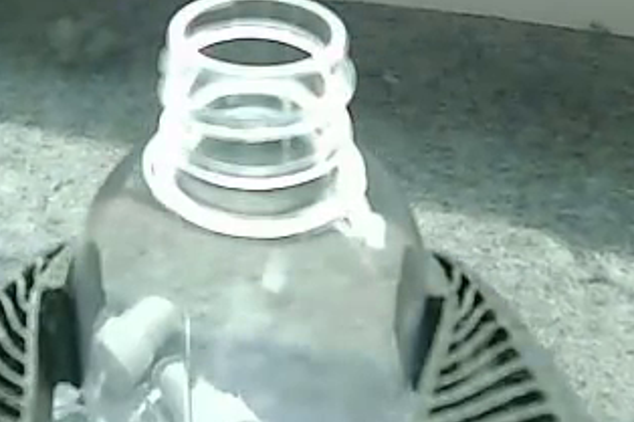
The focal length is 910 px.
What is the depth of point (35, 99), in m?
0.42
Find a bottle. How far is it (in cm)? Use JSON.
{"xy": [257, 281], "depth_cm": 10.8}
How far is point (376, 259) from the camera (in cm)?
11.1
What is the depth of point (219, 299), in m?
0.11
